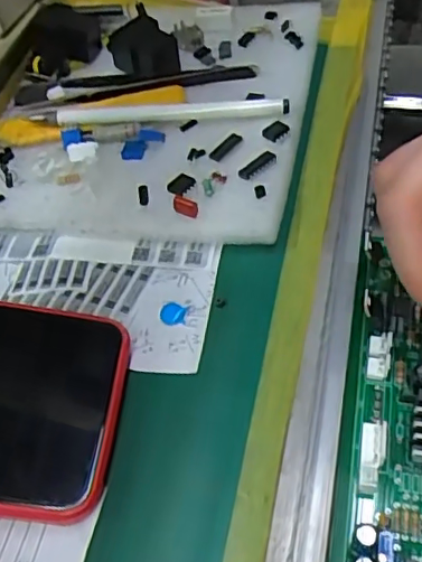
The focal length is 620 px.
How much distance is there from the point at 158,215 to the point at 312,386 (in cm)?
10.3

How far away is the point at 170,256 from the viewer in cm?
27.6

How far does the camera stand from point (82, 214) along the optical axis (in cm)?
28.2

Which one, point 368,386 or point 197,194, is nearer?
point 368,386

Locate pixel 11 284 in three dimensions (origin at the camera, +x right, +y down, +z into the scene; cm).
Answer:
(-8.9, 0.2, 28.1)

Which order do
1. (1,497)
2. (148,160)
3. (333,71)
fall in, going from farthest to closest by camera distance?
(333,71) > (148,160) > (1,497)

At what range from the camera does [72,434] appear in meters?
0.21

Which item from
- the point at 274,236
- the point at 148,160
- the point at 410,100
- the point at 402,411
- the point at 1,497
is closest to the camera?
the point at 1,497

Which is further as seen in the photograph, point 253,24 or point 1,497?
point 253,24

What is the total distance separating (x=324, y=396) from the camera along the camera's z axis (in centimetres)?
23.1

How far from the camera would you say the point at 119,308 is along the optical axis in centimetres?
26.1

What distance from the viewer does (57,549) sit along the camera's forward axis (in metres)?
0.20

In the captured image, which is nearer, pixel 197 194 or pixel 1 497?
pixel 1 497

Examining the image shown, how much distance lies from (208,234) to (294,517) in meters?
0.12

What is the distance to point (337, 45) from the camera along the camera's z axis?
361mm

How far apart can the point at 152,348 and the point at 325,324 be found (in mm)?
69

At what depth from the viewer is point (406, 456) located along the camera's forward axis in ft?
0.72

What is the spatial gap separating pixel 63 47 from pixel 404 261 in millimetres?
253

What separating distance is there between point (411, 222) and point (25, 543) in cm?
16.3

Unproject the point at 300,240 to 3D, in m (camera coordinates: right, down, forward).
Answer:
(0.039, -0.018, 0.267)

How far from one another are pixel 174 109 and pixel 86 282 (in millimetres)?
101

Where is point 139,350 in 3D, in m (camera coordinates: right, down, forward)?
(-0.029, 0.028, 0.250)

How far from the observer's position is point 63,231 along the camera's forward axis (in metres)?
0.29
